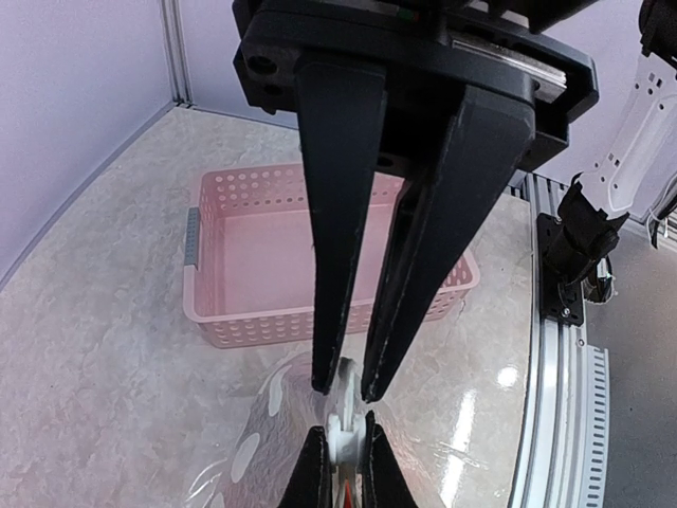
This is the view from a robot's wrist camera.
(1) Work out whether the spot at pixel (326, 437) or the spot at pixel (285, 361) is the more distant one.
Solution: The spot at pixel (285, 361) is the farther one.
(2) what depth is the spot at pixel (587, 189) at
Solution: Looks like 36.9 centimeters.
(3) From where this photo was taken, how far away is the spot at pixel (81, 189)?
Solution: Its depth is about 53.2 centimeters.
